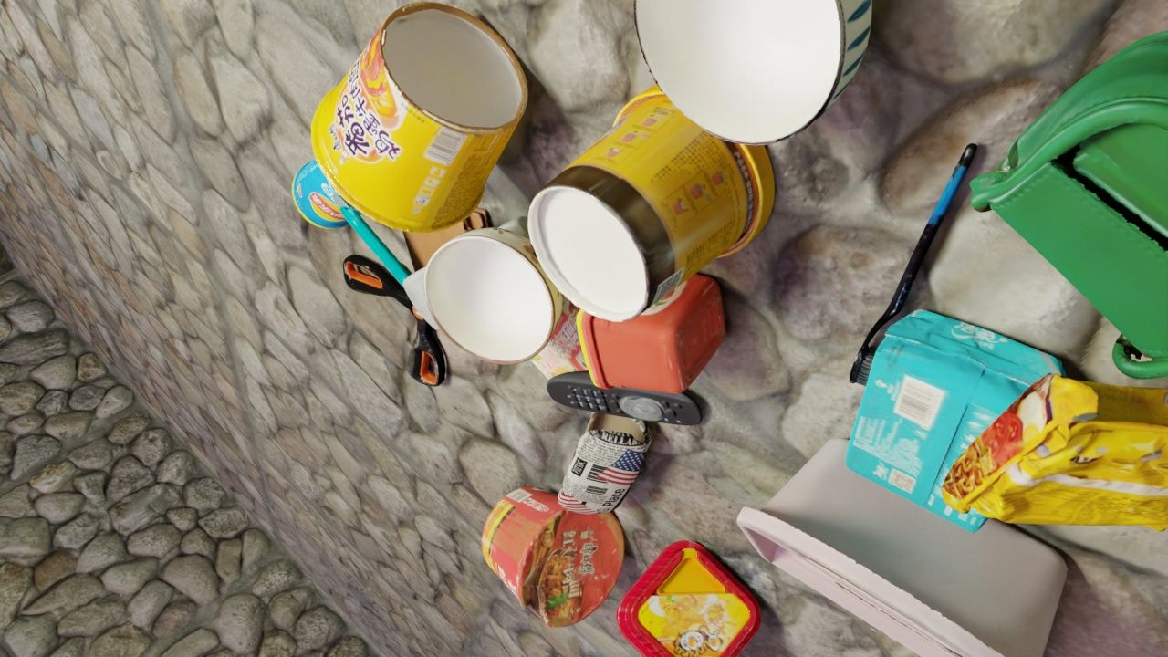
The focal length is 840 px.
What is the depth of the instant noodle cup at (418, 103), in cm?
60.0
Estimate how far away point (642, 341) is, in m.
0.559
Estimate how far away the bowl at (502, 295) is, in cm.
67.9
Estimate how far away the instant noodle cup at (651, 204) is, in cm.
51.4
